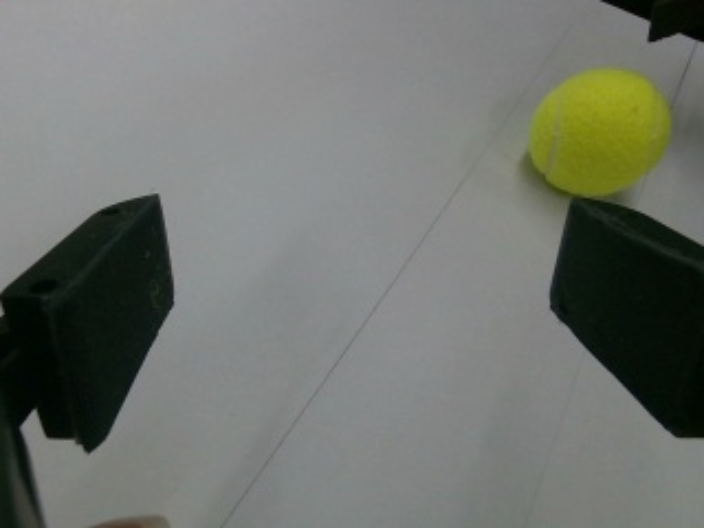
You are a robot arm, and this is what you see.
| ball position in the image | (601,128) |
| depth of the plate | Not found |
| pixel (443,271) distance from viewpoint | 23.4 cm |
